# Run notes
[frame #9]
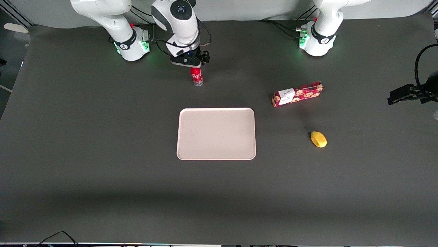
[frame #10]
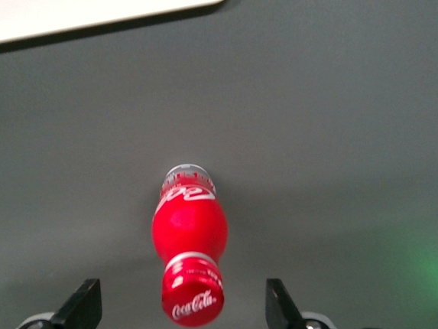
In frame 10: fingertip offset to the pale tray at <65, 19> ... Left: 4.2 inches, then up: 7.2 inches, then forward: 4.9 inches
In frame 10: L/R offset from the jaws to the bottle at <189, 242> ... Right: 0.2 inches
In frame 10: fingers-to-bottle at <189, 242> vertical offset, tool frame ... Up: 0.6 inches
